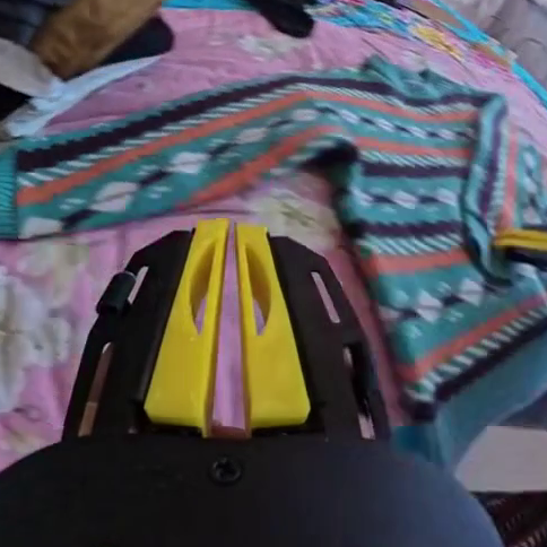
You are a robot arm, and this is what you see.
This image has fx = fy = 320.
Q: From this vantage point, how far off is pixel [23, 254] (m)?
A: Roughly 0.247m from the viewpoint.
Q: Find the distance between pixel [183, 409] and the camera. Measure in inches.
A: It's 2.6in away.
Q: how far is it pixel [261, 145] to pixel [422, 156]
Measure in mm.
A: Roughly 259mm in a straight line.
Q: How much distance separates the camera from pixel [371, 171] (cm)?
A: It's about 38.0cm away.
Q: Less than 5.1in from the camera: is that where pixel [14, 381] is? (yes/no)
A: No
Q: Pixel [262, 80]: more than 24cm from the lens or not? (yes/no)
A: Yes
